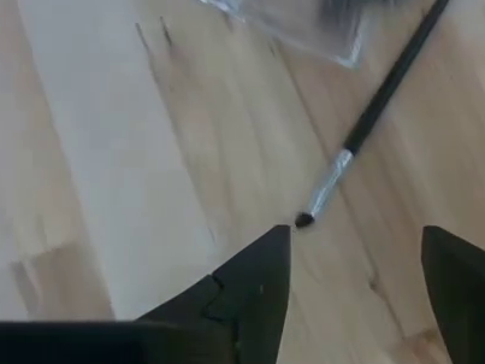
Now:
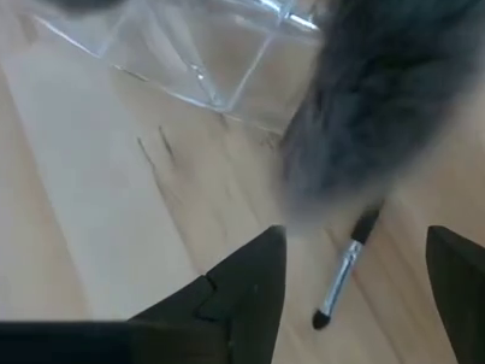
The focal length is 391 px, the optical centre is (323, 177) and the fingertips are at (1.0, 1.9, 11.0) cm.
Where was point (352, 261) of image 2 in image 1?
[341, 170]
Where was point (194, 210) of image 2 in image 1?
[188, 102]
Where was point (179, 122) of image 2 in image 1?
[181, 14]
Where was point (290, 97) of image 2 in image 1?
[298, 4]
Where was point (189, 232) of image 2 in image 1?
[182, 124]
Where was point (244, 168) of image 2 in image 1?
[245, 68]
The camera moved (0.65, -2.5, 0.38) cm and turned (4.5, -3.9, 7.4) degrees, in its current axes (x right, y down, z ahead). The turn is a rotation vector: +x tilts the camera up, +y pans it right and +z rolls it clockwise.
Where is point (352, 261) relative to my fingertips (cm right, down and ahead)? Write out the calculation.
In image 1: (341, 170)
Lens distortion: small
With the camera's turn undone = (341, 170) rotated by (-4.5, 3.9, -7.4) degrees = (369, 197)
Parallax in y = 197 - 261 = -64 px
Pixels from centre = 197 - 177 = 20 px
Depth = (focal length × move down - pixels from centre × move ahead) / parallax = (391 × (-2.5) - 20 × 0.38) / (-64) = (-977.5 - 7.6) / (-64) = -985.1 / (-64) = 15.4 cm
Right of the camera = (x - centre x) × depth / focal length = (352 - 323) × 15.4 / 391 = 1.1 cm
Down from the camera = (y - centre y) × depth / focal length = (261 - 177) × 15.4 / 391 = 3.3 cm
From the fingertips = (right, down, depth) - fingertips = (1.1, 3.3, 15.4) - (1.0, 1.9, 11.0) = (0.1, 1.4, 4.4) cm
Between the fingers? no
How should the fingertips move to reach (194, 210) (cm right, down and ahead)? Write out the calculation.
In image 1: (188, 102)
Lens distortion: small
With the camera's turn undone = (188, 102) rotated by (-4.5, 3.9, -7.4) degrees = (212, 150)
Parallax in y = 150 - 210 = -60 px
Pixels from centre = 150 - 177 = -27 px
Depth = (focal length × move down - pixels from centre × move ahead) / parallax = (391 × (-2.5) - (-27) × 0.38) / (-60) = (-977.5 - (-10.26)) / (-60) = -967.24 / (-60) = 16.1 cm
Right of the camera = (x - centre x) × depth / focal length = (194 - 323) × 16.1 / 391 = -5.3 cm
Down from the camera = (y - centre y) × depth / focal length = (210 - 177) × 16.1 / 391 = 1.4 cm
From the fingertips = (right, down, depth) - fingertips = (-5.3, 1.4, 16.1) - (1.0, 1.9, 11.0) = (-6.3, -0.5, 5.1) cm
Between the fingers? no
